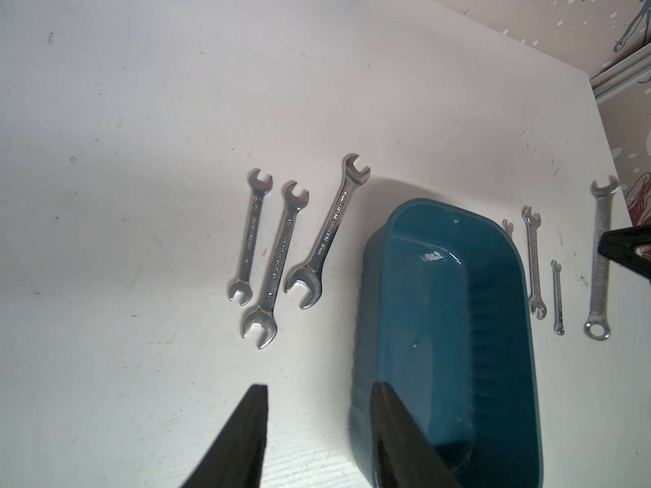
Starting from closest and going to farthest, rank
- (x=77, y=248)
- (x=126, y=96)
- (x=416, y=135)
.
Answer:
(x=77, y=248)
(x=126, y=96)
(x=416, y=135)

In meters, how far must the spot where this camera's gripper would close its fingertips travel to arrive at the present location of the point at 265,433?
0.022

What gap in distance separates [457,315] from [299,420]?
0.671 ft

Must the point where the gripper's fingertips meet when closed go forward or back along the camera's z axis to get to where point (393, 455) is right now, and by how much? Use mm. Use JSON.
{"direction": "back", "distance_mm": 24}

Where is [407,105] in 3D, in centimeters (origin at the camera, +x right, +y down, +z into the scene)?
(11.2, -17.8, 37.2)

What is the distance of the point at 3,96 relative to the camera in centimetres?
21.1

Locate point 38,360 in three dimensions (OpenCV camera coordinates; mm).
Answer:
(-197, 75, 186)

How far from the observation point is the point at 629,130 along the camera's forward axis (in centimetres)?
57.4

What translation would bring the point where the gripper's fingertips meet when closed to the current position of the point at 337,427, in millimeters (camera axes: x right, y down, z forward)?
(12, 105, 152)

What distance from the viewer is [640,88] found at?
1.838 ft

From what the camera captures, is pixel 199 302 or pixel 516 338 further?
pixel 516 338

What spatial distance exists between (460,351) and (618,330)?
32.2cm

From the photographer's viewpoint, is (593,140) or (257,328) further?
(593,140)

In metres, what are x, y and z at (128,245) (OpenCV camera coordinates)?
(-0.160, 0.001, 0.220)

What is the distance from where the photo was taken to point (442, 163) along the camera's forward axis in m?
0.371

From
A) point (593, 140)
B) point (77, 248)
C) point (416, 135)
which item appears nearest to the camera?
point (77, 248)

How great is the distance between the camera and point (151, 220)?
0.229 metres

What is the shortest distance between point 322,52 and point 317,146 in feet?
0.420

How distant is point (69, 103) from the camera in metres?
0.227

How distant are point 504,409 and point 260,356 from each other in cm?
23.6

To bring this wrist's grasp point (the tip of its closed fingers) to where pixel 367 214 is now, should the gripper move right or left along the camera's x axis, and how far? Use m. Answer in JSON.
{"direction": "right", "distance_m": 0.048}

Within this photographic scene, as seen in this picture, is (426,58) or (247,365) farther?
(426,58)

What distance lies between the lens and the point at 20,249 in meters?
0.195

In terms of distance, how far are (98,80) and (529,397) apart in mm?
468

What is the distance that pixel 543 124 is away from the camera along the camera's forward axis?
48.7 cm

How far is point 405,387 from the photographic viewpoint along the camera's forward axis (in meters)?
0.275

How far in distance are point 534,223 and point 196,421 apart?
48.4cm
